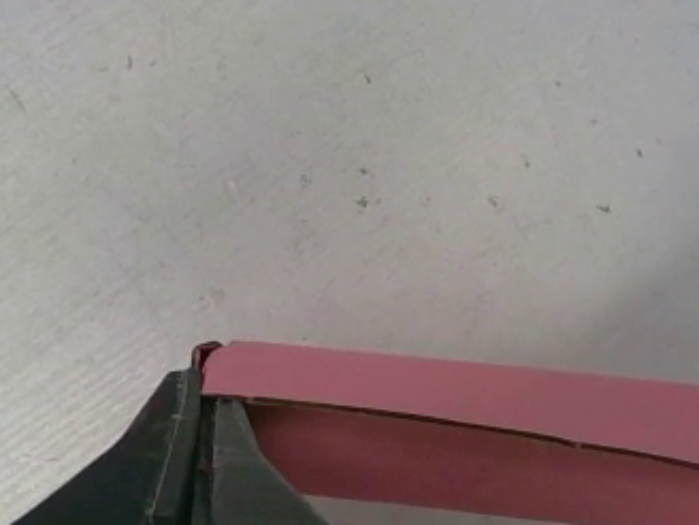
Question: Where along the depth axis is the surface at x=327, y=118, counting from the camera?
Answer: 9.9in

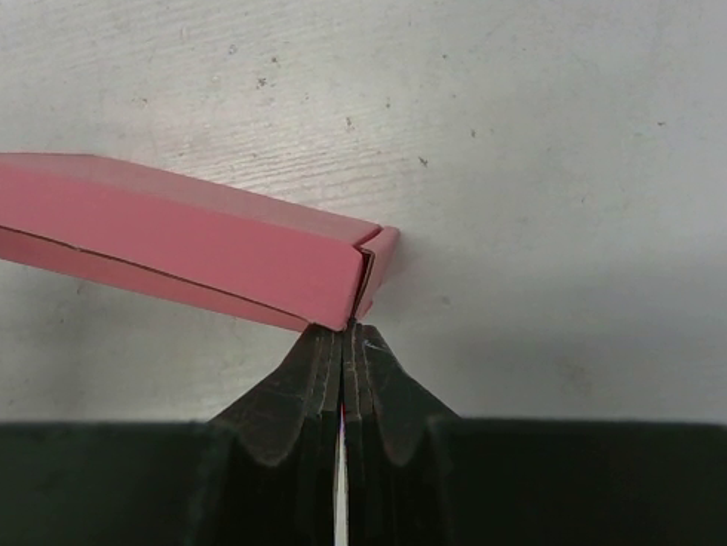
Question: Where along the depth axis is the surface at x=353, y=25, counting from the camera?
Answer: 8.6in

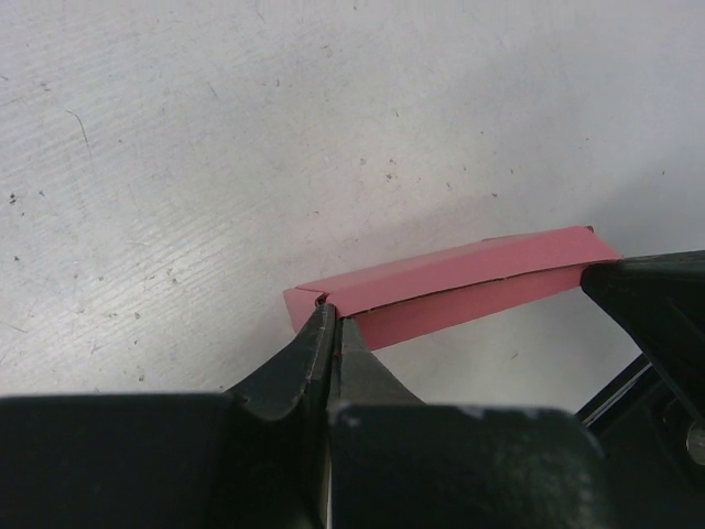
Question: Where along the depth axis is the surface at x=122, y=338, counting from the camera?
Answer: 8.3in

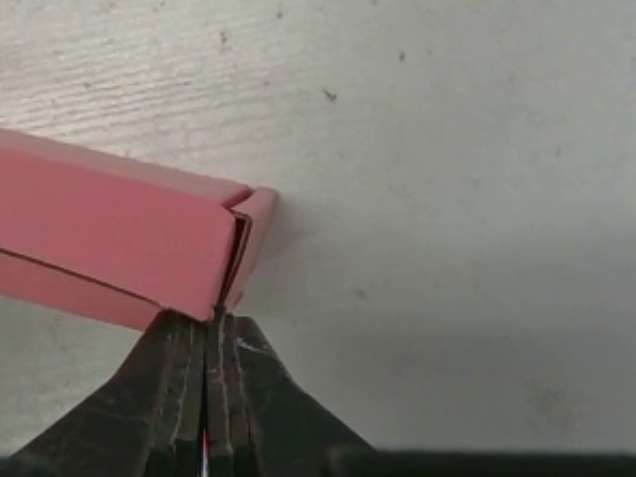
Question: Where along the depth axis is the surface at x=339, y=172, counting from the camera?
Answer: 8.8in

